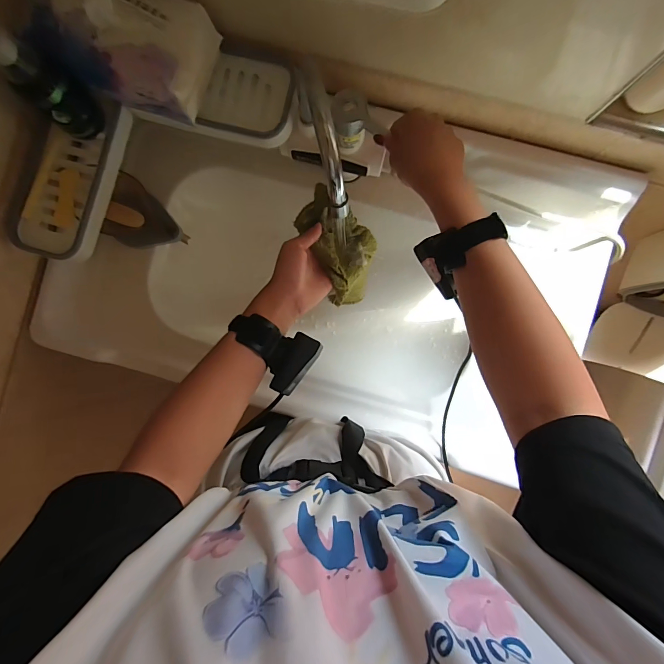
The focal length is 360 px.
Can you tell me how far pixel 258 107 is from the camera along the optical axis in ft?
1.533

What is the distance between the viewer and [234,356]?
37.2cm

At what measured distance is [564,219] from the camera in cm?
54.0

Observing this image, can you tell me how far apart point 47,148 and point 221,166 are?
9.13 inches

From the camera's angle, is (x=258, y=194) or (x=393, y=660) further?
(x=258, y=194)

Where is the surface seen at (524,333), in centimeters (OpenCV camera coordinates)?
(15.2, 0.1, 28.7)

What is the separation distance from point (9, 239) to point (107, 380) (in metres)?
0.309

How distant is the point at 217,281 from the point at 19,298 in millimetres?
284

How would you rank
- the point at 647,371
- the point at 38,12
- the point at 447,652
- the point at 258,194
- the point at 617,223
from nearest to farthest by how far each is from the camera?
the point at 447,652 < the point at 38,12 < the point at 617,223 < the point at 258,194 < the point at 647,371

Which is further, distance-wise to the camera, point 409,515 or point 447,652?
point 409,515

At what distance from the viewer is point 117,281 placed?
577mm

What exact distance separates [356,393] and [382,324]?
0.165 meters

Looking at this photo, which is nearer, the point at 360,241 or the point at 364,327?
the point at 360,241

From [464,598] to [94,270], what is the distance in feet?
2.055

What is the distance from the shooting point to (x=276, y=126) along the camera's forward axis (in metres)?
0.459

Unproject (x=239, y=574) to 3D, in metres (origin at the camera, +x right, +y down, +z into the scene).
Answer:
(-0.053, 0.138, 0.207)

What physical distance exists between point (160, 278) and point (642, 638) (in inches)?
25.00

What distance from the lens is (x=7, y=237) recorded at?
472 mm

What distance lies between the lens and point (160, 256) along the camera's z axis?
574mm

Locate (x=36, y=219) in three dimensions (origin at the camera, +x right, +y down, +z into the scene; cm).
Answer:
(-40.1, -15.3, 48.5)

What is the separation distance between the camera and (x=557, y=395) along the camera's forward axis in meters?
0.269

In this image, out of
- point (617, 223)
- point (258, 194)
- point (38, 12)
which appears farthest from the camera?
point (258, 194)

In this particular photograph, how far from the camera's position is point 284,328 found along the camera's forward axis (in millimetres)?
413
